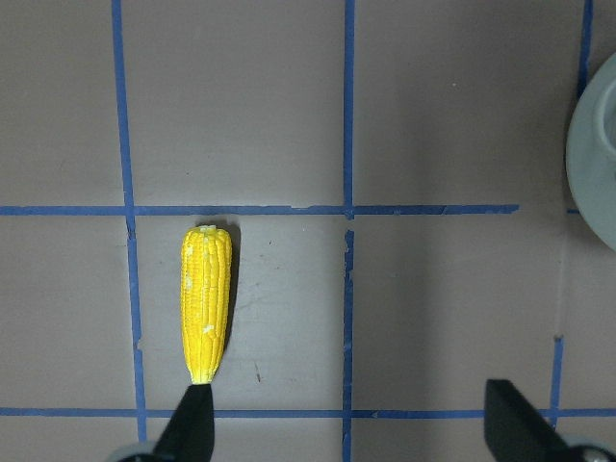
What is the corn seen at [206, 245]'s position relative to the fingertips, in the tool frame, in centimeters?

12 centimeters left, 1 centimeter up and 29 centimeters forward from the fingertips.

